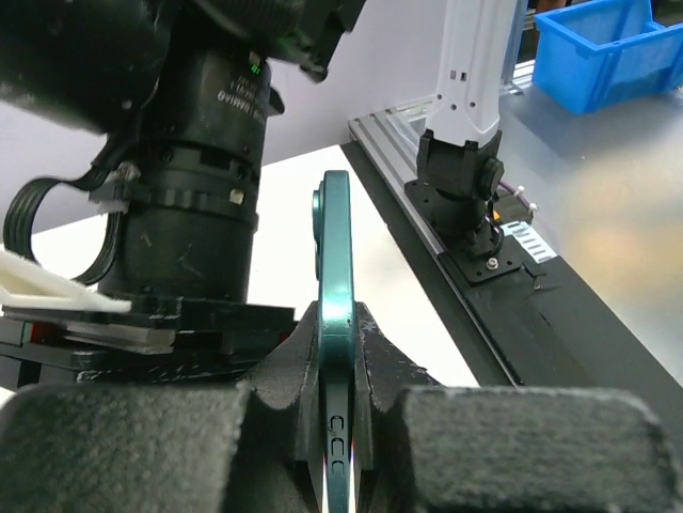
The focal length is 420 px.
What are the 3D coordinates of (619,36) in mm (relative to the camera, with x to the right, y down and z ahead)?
(495, -405, 743)

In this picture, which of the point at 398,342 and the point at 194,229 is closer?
the point at 194,229

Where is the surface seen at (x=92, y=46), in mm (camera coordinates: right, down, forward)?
(-68, -58, 111)

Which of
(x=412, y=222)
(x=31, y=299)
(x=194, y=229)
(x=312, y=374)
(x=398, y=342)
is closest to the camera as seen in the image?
(x=312, y=374)

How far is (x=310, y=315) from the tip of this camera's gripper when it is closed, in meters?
0.024

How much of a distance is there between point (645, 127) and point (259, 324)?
0.734 m

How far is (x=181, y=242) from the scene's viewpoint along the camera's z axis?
0.146 meters

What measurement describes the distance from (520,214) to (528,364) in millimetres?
221

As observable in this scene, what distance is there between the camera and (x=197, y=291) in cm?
14.7

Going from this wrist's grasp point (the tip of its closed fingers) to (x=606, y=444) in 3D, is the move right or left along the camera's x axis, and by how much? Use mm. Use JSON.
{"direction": "right", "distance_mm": 21}

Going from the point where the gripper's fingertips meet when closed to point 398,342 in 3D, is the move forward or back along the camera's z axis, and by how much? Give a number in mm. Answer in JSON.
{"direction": "forward", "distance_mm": 304}

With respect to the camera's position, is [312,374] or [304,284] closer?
[312,374]

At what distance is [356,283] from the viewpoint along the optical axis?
511mm

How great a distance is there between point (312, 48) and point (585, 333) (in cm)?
40.5

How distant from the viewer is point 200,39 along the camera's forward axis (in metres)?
0.149

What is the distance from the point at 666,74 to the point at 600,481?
870 mm

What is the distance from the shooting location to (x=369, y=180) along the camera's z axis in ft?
2.103

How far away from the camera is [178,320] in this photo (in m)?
0.119

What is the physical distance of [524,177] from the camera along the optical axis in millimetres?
600

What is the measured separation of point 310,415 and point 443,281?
455mm

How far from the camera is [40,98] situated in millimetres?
116

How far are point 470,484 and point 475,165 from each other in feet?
1.414

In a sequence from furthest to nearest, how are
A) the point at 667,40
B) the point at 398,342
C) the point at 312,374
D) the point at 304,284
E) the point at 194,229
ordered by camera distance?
1. the point at 667,40
2. the point at 304,284
3. the point at 398,342
4. the point at 194,229
5. the point at 312,374

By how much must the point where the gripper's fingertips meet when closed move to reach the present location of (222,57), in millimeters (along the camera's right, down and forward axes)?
(-43, -93, 3)

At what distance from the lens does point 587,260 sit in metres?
0.494

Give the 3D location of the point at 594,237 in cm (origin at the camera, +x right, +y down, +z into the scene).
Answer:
(31.1, -3.1, 51.4)

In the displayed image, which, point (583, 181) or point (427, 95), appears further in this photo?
point (427, 95)
